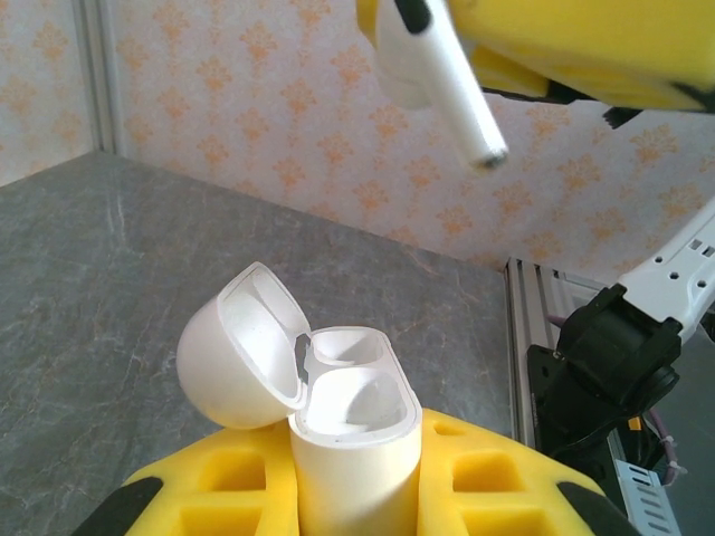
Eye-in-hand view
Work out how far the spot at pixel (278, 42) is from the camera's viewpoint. 63.2 cm
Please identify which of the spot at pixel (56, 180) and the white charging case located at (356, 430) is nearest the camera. the white charging case located at (356, 430)
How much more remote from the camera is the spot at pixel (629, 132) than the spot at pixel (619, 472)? 16.8 cm
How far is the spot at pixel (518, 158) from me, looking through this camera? 62.9 cm
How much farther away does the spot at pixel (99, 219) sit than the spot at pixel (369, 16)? 51.6 cm
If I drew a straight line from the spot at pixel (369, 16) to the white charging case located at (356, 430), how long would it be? 6.1 cm
